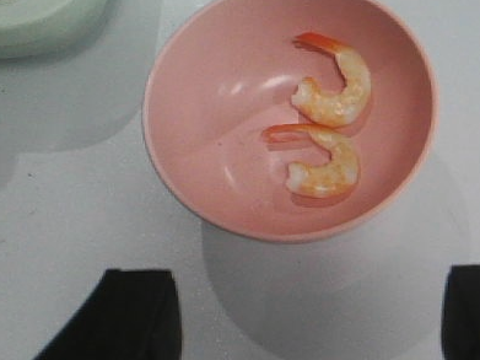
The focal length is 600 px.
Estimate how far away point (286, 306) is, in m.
0.30
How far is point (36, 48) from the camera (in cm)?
32.4
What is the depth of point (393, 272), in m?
0.30
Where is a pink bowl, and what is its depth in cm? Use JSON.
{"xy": [230, 70], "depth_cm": 32.2}
